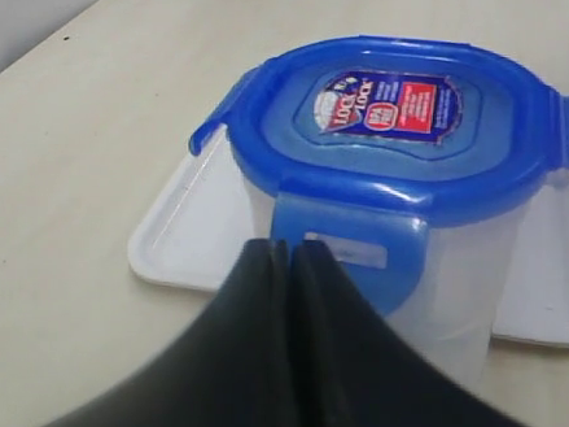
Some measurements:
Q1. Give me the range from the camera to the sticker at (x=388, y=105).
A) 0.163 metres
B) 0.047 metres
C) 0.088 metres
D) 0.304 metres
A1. A)

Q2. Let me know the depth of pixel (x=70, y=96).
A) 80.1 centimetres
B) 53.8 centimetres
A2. B)

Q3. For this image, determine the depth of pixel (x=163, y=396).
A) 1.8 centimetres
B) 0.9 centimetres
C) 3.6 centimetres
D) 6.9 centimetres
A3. D)

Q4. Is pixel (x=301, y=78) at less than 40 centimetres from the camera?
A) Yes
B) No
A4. A)

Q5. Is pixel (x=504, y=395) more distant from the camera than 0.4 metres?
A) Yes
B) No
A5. B)

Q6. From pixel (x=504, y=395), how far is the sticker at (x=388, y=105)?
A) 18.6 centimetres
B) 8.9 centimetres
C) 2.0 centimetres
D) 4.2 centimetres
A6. A)

